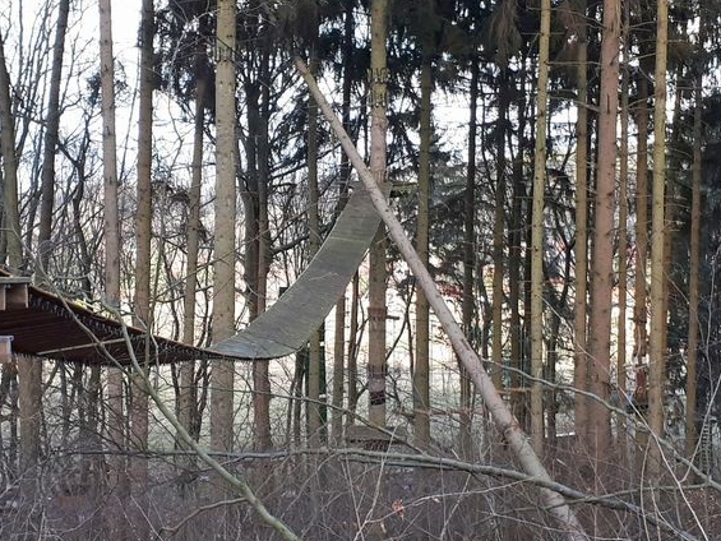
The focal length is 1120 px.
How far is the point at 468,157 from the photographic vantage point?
1482 cm

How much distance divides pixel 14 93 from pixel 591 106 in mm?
6972

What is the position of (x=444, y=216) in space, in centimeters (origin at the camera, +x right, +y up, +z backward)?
(107, 70, -1467)

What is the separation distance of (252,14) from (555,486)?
21.0 feet

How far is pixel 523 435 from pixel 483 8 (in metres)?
6.56

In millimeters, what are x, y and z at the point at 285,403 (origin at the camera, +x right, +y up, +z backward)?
(-1045, -1843, -15418)

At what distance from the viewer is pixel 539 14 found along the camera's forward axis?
37.6 feet

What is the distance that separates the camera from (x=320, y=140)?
13.5m

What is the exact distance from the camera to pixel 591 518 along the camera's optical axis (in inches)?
238

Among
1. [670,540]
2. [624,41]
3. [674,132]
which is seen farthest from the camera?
[674,132]

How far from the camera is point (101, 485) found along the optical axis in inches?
302

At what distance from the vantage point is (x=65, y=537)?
6.55 meters

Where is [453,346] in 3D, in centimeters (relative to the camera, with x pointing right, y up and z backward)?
(58, -48, -719)

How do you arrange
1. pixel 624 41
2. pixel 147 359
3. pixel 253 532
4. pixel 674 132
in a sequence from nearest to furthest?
pixel 147 359
pixel 253 532
pixel 624 41
pixel 674 132

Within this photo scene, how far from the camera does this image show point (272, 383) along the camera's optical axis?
549 inches

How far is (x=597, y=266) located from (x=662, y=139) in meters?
2.68

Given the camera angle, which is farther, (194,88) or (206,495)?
(194,88)

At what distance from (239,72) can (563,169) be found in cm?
453

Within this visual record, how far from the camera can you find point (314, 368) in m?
13.2

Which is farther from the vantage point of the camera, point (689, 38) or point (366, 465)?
point (689, 38)

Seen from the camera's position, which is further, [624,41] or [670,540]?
[624,41]

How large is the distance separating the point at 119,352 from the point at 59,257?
28.0ft

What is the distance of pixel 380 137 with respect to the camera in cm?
894
